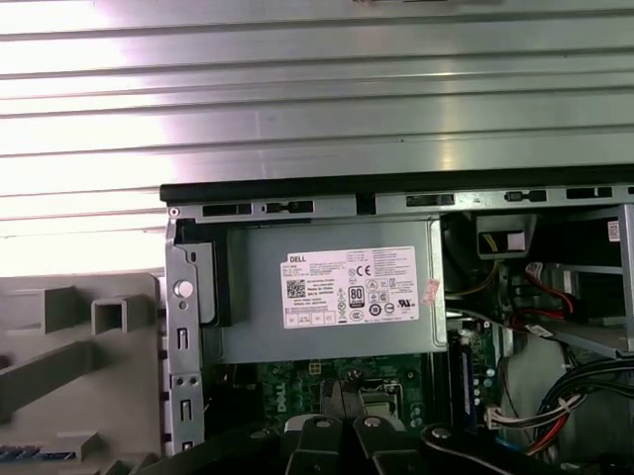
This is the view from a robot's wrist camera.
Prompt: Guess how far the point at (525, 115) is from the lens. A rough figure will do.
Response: 39 cm

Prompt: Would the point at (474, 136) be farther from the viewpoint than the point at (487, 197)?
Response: yes

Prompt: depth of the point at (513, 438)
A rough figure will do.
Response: 34 cm

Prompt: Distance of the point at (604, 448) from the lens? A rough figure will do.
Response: 38 cm

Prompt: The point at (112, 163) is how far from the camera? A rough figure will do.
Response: 38 cm

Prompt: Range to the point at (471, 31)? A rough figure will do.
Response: 39 cm

